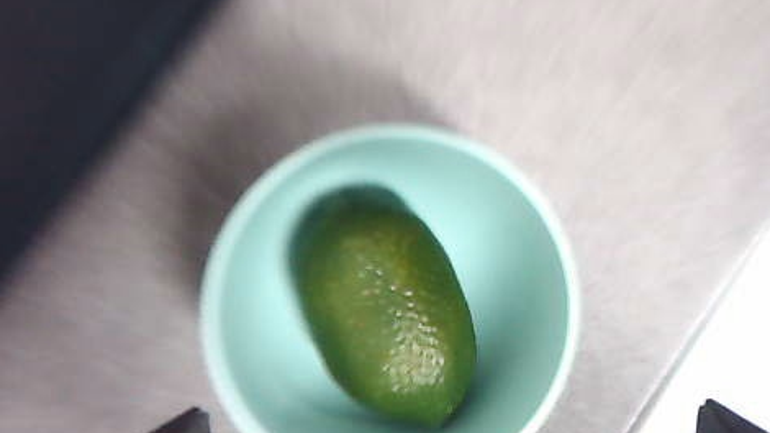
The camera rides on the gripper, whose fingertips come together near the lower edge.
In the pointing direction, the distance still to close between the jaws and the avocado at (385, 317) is 11.5 cm.
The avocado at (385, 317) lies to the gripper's left.
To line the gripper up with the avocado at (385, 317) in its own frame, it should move 2.4 cm to the left and 3.7 cm down.
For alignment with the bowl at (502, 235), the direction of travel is right.
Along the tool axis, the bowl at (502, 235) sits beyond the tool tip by 14.6 cm.
